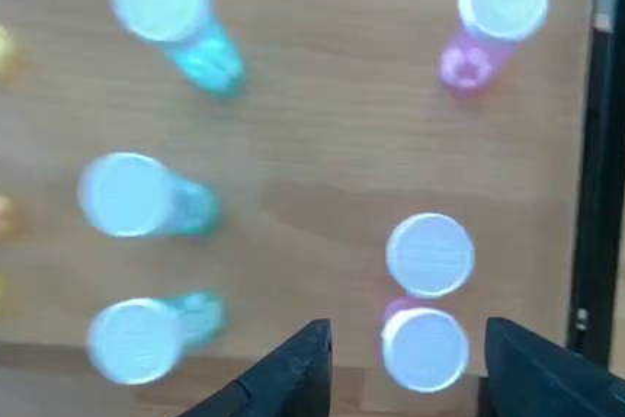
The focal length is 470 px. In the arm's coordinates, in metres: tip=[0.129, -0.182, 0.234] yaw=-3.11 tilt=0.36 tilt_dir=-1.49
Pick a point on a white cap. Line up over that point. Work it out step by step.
White cap: at (425, 340)
Where the gripper would land: (407, 315)
Error right in the picture ≈ 0.006 m
Error up in the picture ≈ -0.008 m
Picture right, in the arm's axes = (cos(yaw), sin(yaw)) = (cos(-3.11), sin(-3.11)) = (-1.000, -0.032)
Picture up, in the arm's axes = (-sin(yaw), cos(yaw)) = (0.032, -1.000)
Move = error right * picture right + error up * picture up = 0.006 * (-1.000, -0.032) + (-0.008) * (0.032, -1.000) = (-0.006, 0.008) m
Target = tip + move = (0.129, -0.182) + (-0.006, 0.008) = (0.123, -0.174) m
Length of the move = sqrt((-0.006)^2 + 0.008^2) = 0.010 m
Already lined up (within 0.02 m)? 0.010 < 0.02, so yes
